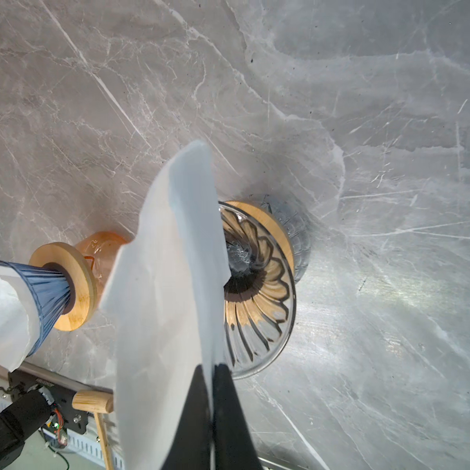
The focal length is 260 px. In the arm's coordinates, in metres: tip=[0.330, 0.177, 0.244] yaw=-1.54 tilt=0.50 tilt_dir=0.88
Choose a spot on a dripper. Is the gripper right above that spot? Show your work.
Dripper: pixel (256, 293)
Spot straight below the gripper: (270, 278)
Error right in the picture ≈ -0.011 m
Error up in the picture ≈ -0.013 m
Picture right, in the arm's axes = (cos(yaw), sin(yaw)) = (cos(-1.54), sin(-1.54)) = (0.031, -1.000)
Picture up, in the arm's axes = (-sin(yaw), cos(yaw)) = (1.000, 0.031)
Move = error right × picture right + error up × picture up = -0.011 × (0.031, -1.000) + (-0.013) × (1.000, 0.031) = (-0.013, 0.011) m
Goal = tip + move = (0.330, 0.177) + (-0.013, 0.011) = (0.317, 0.188) m
Length of the move = √((-0.013)² + 0.011²) = 0.017 m
Lined up (within 0.02 m)? 0.017 < 0.02, so yes
